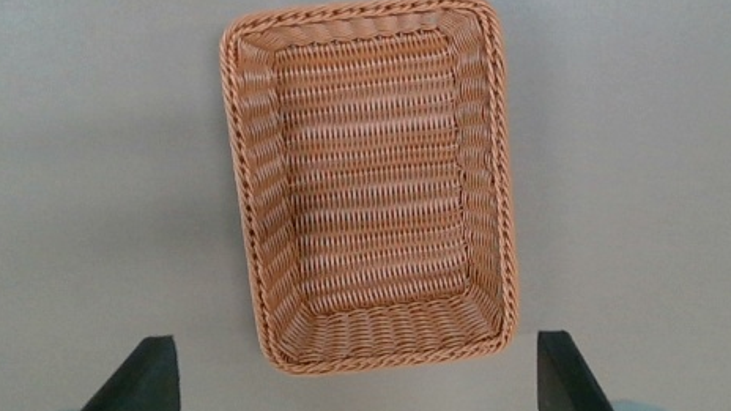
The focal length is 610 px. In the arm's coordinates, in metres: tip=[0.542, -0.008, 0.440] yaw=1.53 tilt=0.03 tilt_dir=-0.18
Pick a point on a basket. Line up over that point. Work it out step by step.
Basket: at (366, 104)
Where the gripper would land: (385, 117)
Error right in the image ≈ -0.019 m
Error up in the image ≈ 0.012 m
Image right, in the arm's axes = (cos(yaw), sin(yaw)) = (cos(1.53), sin(1.53)) = (0.041, 0.999)
Image up, in the arm's axes = (-sin(yaw), cos(yaw)) = (-0.999, 0.041)
Move = error right × image right + error up × image up = -0.019 × (0.041, 0.999) + 0.012 × (-0.999, 0.041) = (-0.013, -0.018) m
Goal = tip + move = (0.542, -0.008) + (-0.013, -0.018) = (0.529, -0.026) m
Distance to move = √((-0.013)² + (-0.018)²) = 0.022 m
Lined up already (within 0.02 m)? 0.022 ≥ 0.02, so no
